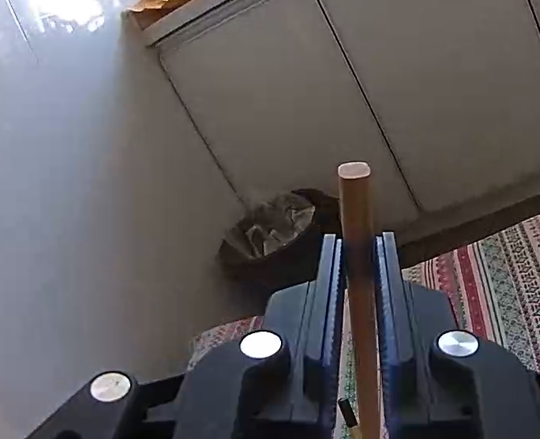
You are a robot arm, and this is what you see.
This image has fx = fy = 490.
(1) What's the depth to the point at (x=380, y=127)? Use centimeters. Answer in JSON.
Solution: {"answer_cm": 101.7}
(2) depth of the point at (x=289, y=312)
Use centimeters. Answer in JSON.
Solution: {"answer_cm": 10.0}
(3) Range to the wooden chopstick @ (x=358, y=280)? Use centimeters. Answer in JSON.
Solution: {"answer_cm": 12.2}
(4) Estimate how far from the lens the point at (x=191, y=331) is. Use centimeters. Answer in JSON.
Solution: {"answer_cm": 90.3}
